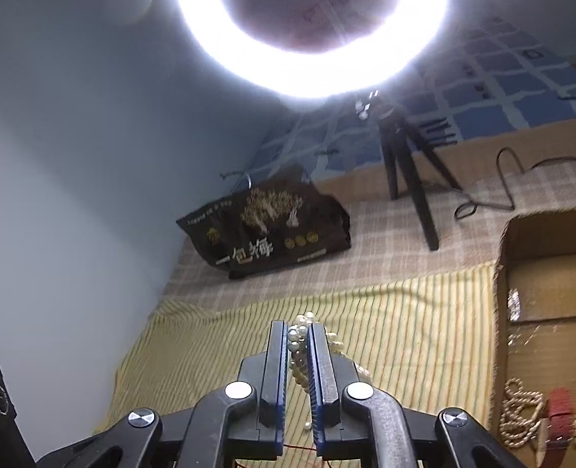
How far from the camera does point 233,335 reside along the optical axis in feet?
1.452

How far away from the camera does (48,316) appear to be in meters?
0.426

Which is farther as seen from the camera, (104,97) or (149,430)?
(104,97)

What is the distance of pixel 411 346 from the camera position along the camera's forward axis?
293mm

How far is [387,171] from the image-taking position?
424 mm

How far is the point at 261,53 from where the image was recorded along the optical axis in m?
0.285

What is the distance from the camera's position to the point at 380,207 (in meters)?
0.468

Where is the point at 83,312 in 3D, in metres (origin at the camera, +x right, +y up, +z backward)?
(-0.388, -0.143, -0.488)

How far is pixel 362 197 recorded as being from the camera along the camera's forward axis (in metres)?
0.509

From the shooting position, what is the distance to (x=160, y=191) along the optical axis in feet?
2.257

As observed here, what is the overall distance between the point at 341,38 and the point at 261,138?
0.810 m

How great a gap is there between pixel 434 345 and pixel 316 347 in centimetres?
23.5

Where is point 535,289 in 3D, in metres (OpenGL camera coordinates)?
(0.251, -0.053, -0.240)

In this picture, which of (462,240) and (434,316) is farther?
(462,240)

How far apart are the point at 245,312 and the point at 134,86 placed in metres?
0.612

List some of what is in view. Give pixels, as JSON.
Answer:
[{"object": "twisted pearl necklace", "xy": [299, 354]}, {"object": "red watch", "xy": [556, 423]}, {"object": "pearl string", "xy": [520, 416]}, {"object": "cable", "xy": [504, 176]}]

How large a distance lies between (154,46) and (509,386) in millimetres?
1011
